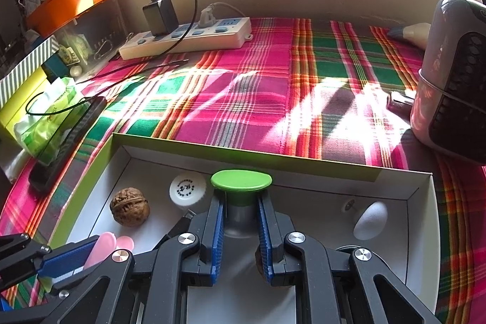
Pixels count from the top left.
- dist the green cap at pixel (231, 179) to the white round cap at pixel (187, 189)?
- 1.6 inches
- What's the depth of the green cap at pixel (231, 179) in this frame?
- 4.5 inches
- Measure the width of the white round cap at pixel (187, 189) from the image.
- 1.0 inches
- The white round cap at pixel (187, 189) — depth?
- 5.4 inches
